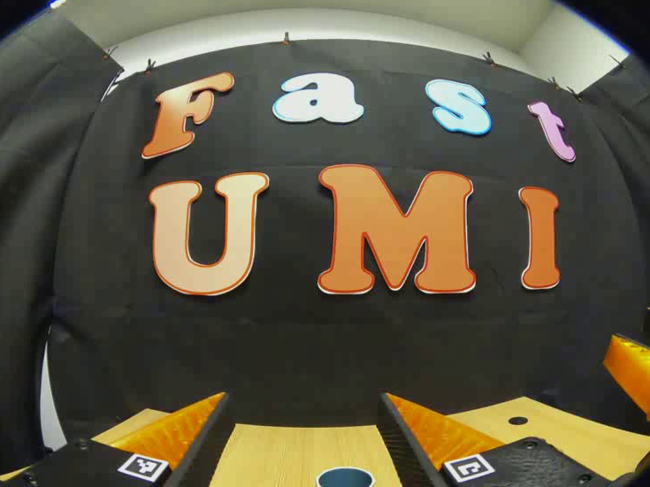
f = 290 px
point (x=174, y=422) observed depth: 8.1 cm
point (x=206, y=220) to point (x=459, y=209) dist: 65.3 cm
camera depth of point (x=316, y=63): 74.8 cm
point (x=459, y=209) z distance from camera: 69.3 cm
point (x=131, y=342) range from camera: 59.5 cm
